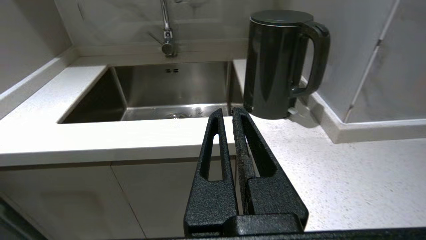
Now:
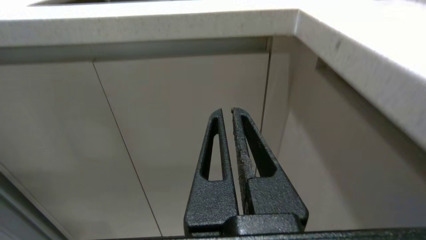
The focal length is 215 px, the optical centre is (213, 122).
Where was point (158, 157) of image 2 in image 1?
[158, 216]
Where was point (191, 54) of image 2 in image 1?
[181, 162]
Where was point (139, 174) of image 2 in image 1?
[143, 226]
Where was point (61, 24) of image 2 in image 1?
[93, 152]
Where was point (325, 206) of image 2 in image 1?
out of view
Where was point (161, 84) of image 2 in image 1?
[160, 176]
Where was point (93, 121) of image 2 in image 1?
[110, 197]
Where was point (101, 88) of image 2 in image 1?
[117, 179]
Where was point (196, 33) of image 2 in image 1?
[183, 155]
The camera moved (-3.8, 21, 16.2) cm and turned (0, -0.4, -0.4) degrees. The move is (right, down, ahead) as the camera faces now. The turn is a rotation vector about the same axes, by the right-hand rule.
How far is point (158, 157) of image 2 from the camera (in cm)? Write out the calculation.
Same point in image 1: (158, 216)
Lens distortion: small
With the camera's turn undone = (158, 216) rotated by (0, 0.4, 0.4) degrees = (159, 215)
Parallax in y = 215 - 157 = 58 px
Pixels from centre = 215 - 122 = 93 px
Depth = (focal length * move down - pixels from centre * move ahead) / parallax = (215 * 21 - 93 * 16.2) / 58 = (4515 - 1506.6) / 58 = 3008.4 / 58 = 51.9 cm
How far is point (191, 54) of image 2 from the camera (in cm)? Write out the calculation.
Same point in image 1: (181, 162)
Lens distortion: small
With the camera's turn undone = (181, 162) rotated by (0, 0.4, 0.4) degrees = (182, 162)
Parallax in y = 162 - 54 = 108 px
Pixels from centre = 162 - 122 = 40 px
Depth = (focal length * move down - pixels from centre * move ahead) / parallax = (215 * 21 - 40 * 16.2) / 108 = (4515 - 648) / 108 = 3867 / 108 = 35.8 cm
